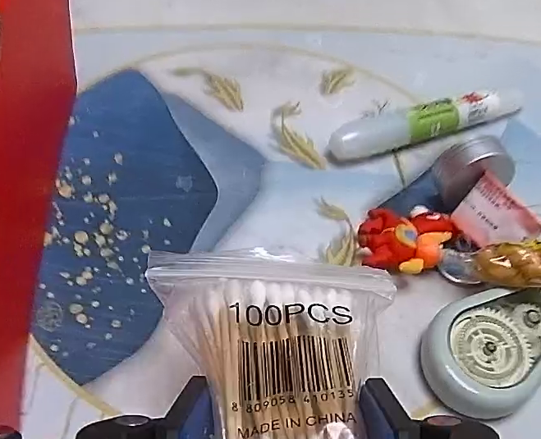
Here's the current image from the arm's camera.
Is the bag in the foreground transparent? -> Yes, it is transparent.
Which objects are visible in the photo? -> Bag of cotton swabs, capped tube, red toy, round metallic item, correction tape-like dispenser, small packets
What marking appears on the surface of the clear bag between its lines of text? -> A black barcode
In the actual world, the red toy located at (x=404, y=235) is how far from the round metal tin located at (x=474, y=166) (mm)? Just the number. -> 51
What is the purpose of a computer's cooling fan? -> It moves air through the computer to carry heat away from its components.
